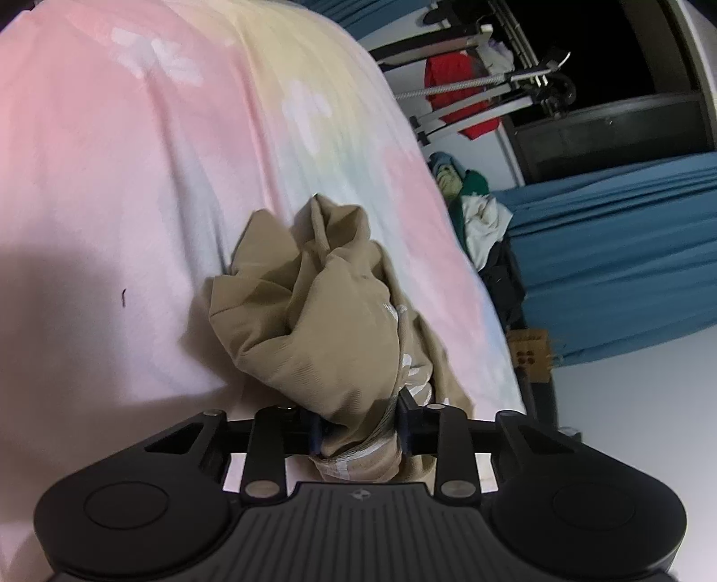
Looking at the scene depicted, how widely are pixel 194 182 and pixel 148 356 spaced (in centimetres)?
9.3

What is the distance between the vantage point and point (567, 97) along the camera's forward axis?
695mm

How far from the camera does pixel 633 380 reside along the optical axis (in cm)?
161.1

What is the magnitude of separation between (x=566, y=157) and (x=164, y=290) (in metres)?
1.99

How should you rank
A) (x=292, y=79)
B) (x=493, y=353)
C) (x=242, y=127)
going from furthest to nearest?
(x=493, y=353) > (x=292, y=79) > (x=242, y=127)

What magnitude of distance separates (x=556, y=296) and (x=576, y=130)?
0.99 m

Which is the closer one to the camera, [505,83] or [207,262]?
[207,262]

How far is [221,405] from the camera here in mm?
143

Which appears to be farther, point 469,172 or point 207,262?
point 469,172

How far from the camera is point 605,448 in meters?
1.44

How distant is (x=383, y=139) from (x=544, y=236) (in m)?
1.53

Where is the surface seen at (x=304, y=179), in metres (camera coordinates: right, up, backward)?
(-0.042, 0.104, -0.246)

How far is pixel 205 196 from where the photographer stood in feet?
0.51

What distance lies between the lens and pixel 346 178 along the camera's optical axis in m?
0.31

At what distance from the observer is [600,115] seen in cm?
118.5

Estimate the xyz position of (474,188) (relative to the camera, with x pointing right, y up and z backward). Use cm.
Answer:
(51.0, 54.6, -134.6)

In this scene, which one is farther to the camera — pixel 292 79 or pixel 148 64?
pixel 292 79

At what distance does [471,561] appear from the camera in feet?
0.14

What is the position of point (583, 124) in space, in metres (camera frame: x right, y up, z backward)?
(1.204, 1.008, -1.275)

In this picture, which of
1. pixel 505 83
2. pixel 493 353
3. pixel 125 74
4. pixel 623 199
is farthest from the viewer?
pixel 623 199

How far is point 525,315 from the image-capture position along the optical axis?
1.92m

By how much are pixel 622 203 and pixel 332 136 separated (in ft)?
5.76

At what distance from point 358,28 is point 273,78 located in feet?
4.63
